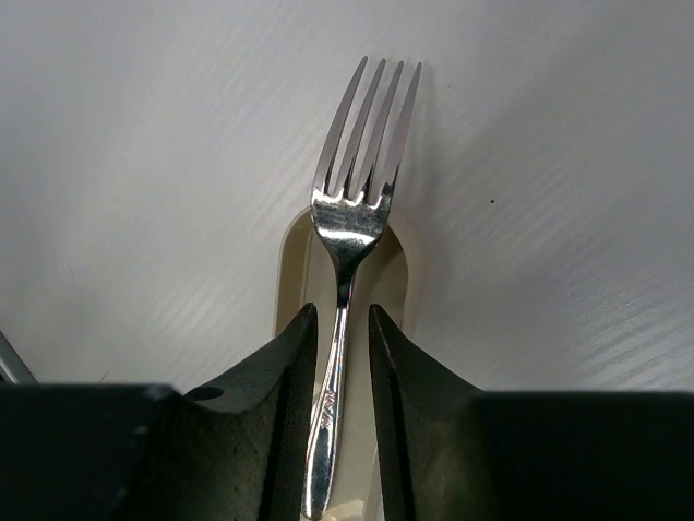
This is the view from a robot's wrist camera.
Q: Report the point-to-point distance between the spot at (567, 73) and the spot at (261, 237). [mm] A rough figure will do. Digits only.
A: 117
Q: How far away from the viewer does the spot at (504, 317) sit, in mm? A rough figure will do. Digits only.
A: 139
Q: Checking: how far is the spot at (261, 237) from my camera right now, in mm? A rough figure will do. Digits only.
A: 171
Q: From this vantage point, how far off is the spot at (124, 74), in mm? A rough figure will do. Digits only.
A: 181
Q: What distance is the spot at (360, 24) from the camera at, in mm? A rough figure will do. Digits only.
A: 136
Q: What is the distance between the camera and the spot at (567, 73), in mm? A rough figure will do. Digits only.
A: 117
